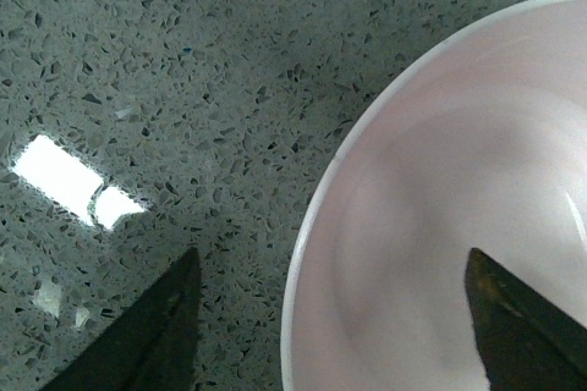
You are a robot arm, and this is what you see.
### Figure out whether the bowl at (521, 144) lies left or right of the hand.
right

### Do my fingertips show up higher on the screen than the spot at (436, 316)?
yes

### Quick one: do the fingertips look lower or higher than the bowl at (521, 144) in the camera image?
lower

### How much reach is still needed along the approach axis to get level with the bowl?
36 mm

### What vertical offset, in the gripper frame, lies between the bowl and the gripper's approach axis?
7 mm up

